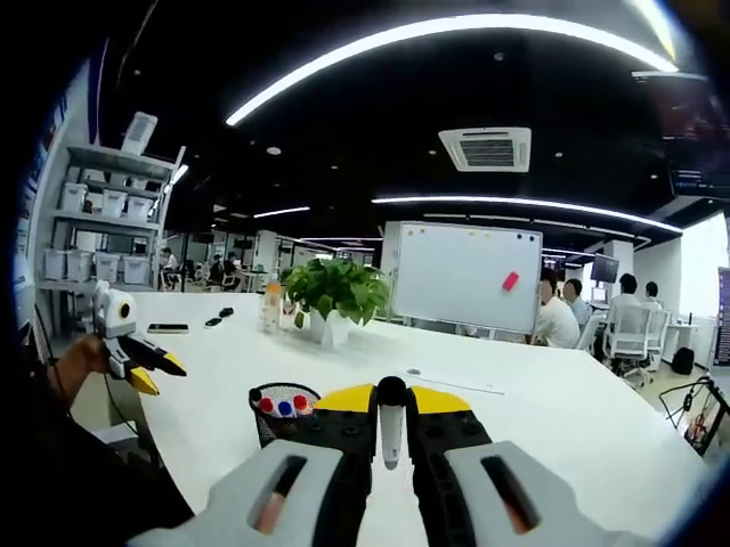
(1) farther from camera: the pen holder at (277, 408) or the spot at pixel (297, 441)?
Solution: The pen holder at (277, 408)
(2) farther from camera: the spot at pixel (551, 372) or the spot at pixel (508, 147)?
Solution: The spot at pixel (508, 147)
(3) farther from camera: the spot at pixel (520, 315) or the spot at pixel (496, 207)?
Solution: The spot at pixel (496, 207)
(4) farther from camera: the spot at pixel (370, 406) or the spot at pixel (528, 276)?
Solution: The spot at pixel (528, 276)
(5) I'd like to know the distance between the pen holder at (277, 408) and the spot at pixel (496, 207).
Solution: 4.776 metres
